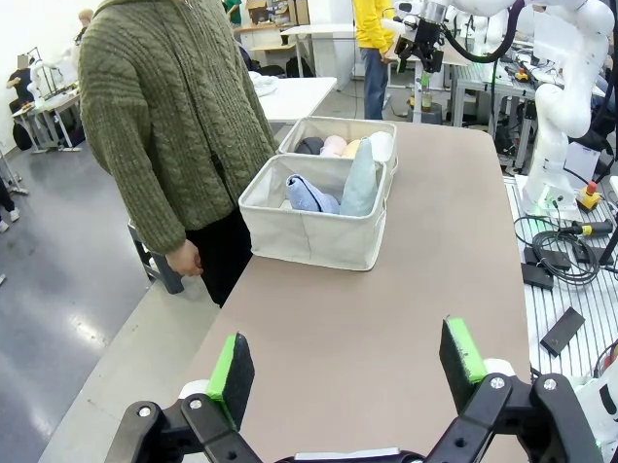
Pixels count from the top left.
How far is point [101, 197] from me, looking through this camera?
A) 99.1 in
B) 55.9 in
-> A
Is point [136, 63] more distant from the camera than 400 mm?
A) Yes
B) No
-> A
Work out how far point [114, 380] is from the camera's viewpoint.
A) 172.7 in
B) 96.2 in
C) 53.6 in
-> C
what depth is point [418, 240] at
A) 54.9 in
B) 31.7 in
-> B
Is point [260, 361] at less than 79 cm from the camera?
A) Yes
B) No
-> A
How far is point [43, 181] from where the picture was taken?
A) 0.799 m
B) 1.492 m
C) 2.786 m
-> C
